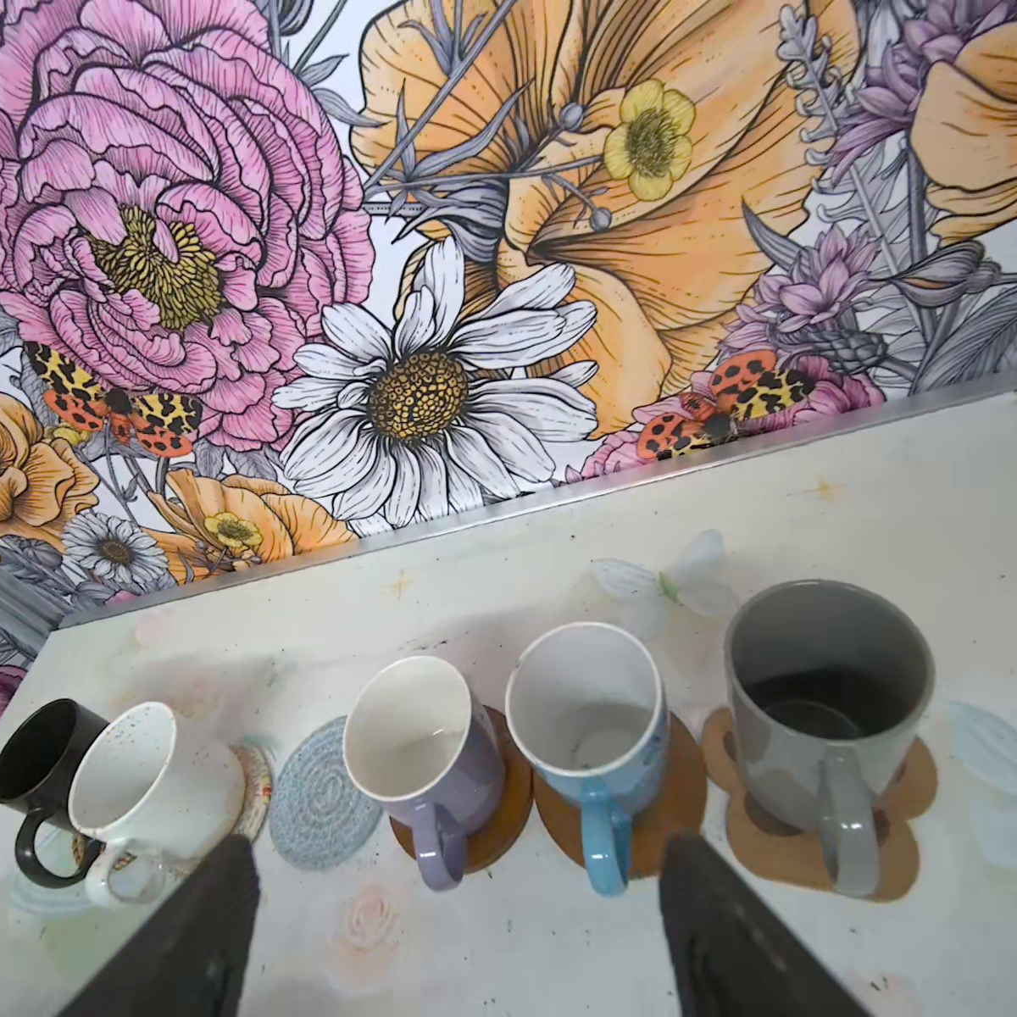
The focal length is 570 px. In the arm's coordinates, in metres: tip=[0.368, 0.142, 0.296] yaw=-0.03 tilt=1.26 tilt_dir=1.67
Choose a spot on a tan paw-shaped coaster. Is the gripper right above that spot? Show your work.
Tan paw-shaped coaster: pixel (781, 836)
Spot straight below the gripper: below the picture
Offset right in the picture ≈ 0.085 m
Offset up in the picture ≈ 0.079 m
Picture right, in the arm's axes = (cos(yaw), sin(yaw)) = (cos(-0.03), sin(-0.03)) = (1.000, -0.030)
Picture up, in the arm's axes = (-sin(yaw), cos(yaw)) = (0.030, 1.000)
Move = offset right × picture right + offset up × picture up = 0.085 × (1.000, -0.030) + 0.079 × (0.030, 1.000) = (0.087, 0.076) m
Target = tip + move = (0.368, 0.142) + (0.087, 0.076) = (0.455, 0.218) m
Distance to move = √(0.087² + 0.076²) = 0.116 m
Lined up (within 0.02 m)? 0.116 ≥ 0.02, so no
